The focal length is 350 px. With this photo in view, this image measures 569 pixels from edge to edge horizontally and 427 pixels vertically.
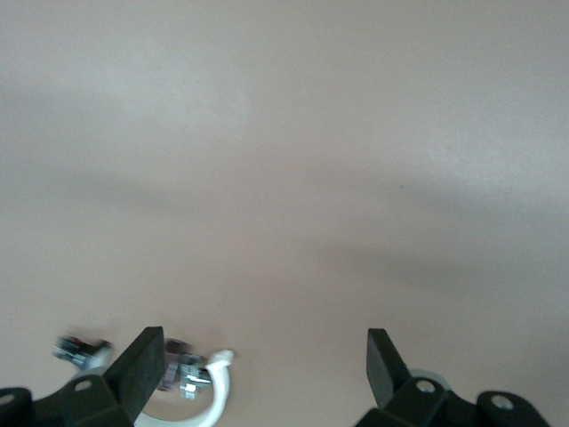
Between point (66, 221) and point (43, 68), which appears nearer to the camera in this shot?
point (43, 68)

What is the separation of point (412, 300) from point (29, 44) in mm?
541

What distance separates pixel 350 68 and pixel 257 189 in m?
0.171

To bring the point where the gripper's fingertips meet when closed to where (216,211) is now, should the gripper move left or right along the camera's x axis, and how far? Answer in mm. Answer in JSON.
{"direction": "left", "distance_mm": 76}

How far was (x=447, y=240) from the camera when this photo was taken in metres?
0.418

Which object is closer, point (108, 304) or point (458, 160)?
point (458, 160)

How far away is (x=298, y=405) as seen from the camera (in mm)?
479

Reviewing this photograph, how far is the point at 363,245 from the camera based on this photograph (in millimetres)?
423

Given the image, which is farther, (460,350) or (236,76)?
(460,350)

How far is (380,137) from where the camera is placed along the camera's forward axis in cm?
39.3

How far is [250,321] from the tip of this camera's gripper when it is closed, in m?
0.300

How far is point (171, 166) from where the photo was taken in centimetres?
40.9

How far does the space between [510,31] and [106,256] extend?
536mm

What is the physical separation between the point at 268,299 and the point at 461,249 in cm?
24.9

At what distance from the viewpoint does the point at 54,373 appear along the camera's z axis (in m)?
0.481

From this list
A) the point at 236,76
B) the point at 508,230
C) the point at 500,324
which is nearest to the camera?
the point at 236,76

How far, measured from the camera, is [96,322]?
1.511 ft

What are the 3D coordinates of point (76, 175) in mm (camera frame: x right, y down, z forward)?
(-257, -51, 415)

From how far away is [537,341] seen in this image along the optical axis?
0.445 metres

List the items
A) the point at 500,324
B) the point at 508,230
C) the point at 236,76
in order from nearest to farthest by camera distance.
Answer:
the point at 236,76 < the point at 508,230 < the point at 500,324

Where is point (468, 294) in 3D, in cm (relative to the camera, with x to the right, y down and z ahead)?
(22.9, 9.7, 43.3)

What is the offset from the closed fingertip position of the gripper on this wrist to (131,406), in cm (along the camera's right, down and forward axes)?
(-4.6, 0.6, -4.1)

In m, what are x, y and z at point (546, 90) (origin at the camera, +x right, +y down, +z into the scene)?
(0.285, -0.140, 0.375)

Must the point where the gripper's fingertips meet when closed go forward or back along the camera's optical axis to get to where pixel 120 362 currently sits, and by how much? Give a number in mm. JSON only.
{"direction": "back", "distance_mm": 46}

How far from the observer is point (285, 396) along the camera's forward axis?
477mm

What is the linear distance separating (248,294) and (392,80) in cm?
30.8

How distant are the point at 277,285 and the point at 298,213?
9.6 cm
